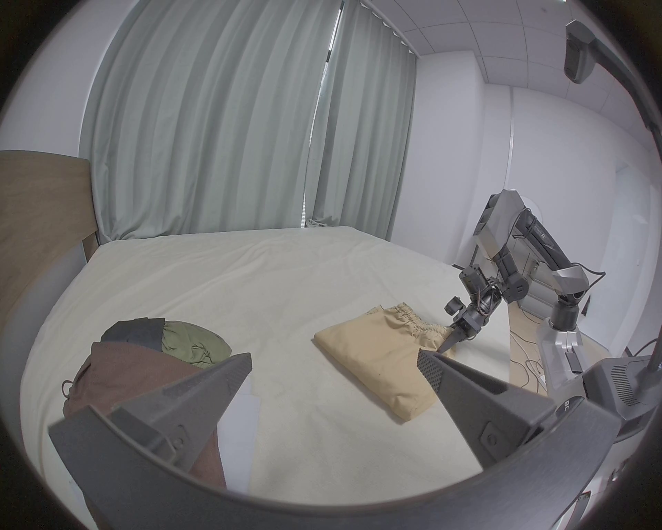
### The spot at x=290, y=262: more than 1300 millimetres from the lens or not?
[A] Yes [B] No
[B]

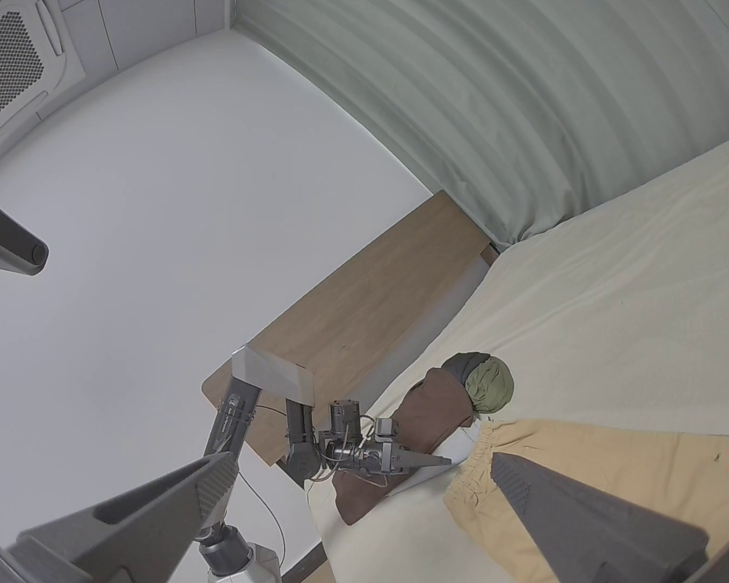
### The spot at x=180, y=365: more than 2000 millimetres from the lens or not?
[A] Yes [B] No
[B]

